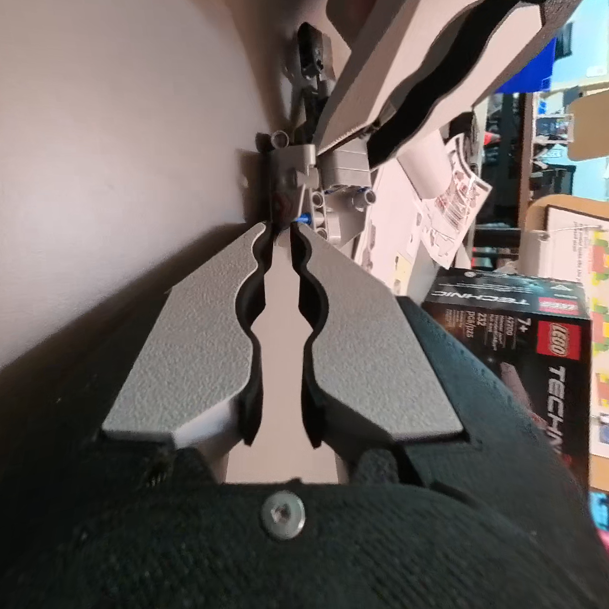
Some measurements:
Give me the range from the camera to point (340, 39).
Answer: 18.3 centimeters
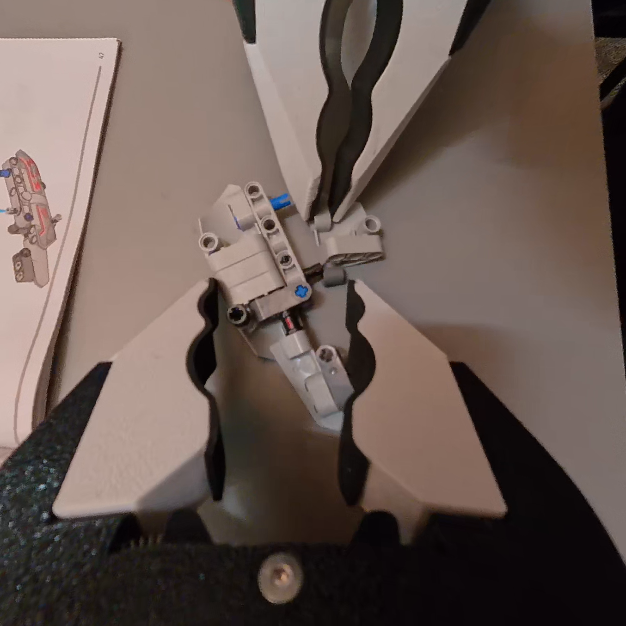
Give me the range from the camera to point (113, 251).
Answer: 15.5 centimeters
